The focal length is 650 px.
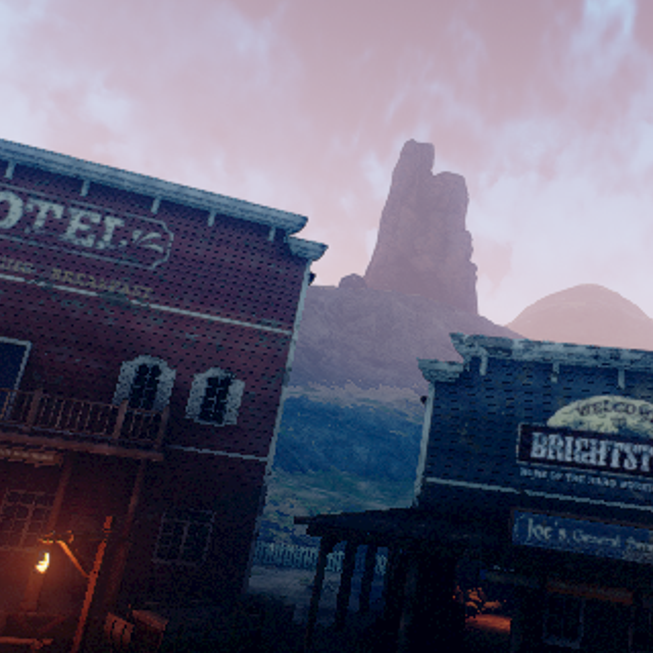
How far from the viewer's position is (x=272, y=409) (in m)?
21.2

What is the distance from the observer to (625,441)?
1556 cm

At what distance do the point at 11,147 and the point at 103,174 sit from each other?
2.47 meters

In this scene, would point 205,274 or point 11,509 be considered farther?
point 205,274

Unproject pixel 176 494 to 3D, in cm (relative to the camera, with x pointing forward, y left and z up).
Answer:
(2033, 412, -488)

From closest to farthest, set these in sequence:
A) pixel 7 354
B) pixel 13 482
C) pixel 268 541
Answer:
pixel 13 482 < pixel 7 354 < pixel 268 541

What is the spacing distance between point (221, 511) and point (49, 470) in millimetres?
4722

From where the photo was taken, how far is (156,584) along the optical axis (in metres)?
19.8

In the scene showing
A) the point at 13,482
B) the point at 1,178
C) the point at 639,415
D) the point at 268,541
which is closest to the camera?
the point at 639,415

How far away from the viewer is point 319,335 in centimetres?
8043

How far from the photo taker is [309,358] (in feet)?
253

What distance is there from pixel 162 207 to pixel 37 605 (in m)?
11.4

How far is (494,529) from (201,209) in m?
13.4

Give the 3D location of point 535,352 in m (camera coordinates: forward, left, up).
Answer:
(16.70, -5.62, -0.70)

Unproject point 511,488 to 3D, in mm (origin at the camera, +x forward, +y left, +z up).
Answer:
(16253, -4783, -4169)

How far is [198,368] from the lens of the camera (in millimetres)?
21052

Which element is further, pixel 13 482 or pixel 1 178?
pixel 1 178

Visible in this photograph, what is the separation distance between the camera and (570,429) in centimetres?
1609

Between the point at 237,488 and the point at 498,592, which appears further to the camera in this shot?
the point at 498,592

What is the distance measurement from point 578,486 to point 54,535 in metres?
11.6

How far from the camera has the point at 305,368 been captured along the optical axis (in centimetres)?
7461

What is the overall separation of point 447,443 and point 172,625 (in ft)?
24.5

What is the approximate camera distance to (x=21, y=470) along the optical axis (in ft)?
65.0
